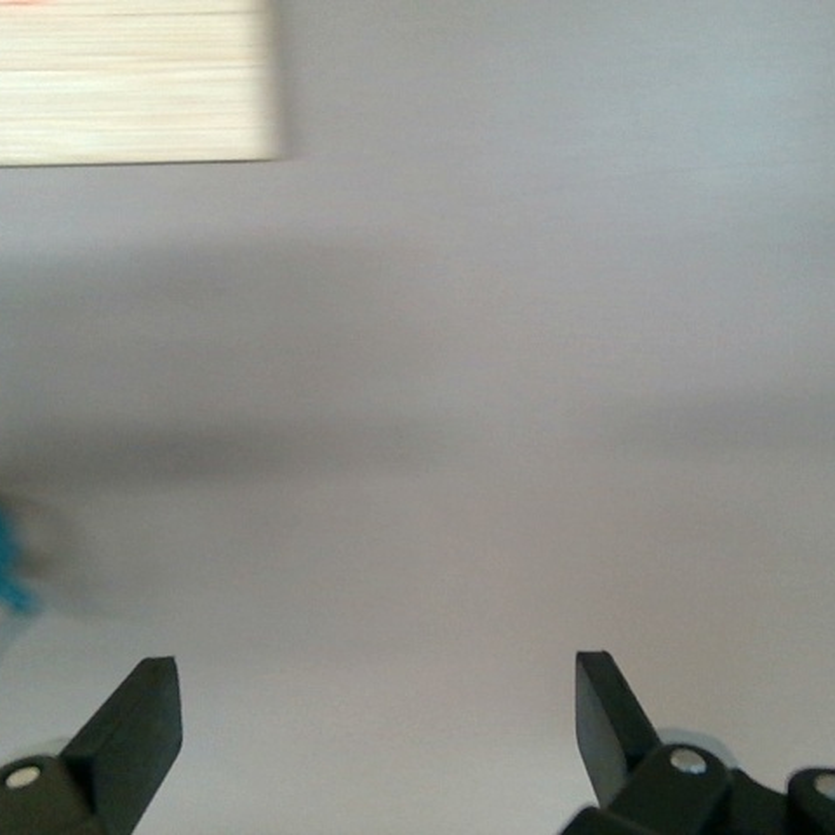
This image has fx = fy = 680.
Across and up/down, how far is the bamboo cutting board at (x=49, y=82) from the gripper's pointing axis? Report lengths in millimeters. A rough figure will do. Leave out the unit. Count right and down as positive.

[-170, -204]

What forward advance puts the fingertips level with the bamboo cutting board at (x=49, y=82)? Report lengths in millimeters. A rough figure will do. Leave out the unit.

187

